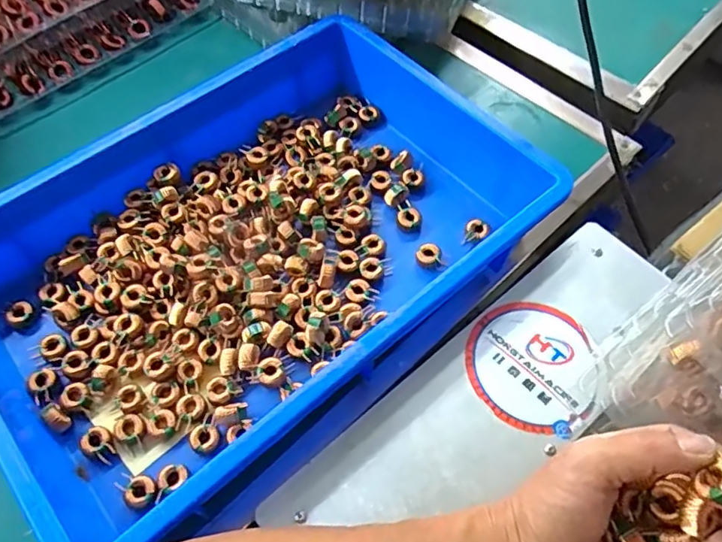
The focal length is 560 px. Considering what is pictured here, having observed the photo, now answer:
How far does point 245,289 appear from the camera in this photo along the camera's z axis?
44.1cm

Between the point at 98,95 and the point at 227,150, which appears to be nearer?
the point at 227,150

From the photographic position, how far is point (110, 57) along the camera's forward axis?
0.608 m

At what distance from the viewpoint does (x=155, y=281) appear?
0.451m

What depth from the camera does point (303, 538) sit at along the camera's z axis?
31.4 cm

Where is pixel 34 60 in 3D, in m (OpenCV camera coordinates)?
(-0.348, -0.224, 0.589)

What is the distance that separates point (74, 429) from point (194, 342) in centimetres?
10.4

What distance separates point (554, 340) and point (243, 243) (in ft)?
0.838

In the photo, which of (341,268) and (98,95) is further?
(98,95)

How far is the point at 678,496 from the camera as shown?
297 millimetres

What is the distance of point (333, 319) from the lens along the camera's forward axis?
1.478 ft

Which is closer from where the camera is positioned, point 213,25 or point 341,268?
point 341,268

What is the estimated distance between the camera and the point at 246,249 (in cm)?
47.0

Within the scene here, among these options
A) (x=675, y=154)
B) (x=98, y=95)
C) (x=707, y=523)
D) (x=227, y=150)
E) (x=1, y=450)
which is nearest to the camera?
(x=707, y=523)

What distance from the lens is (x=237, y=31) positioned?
657 millimetres

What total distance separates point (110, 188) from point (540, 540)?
1.377ft

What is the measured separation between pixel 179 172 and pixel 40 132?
20.8cm

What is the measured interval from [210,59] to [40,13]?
7.11 inches

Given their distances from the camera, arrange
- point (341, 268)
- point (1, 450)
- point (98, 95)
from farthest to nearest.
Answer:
point (98, 95), point (341, 268), point (1, 450)

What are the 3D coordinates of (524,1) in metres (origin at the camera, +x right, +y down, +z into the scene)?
(0.228, -0.376, 0.796)

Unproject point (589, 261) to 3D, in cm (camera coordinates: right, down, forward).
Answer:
(18.0, -0.7, 45.3)

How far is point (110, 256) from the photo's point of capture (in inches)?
18.05

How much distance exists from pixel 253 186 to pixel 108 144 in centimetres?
12.5
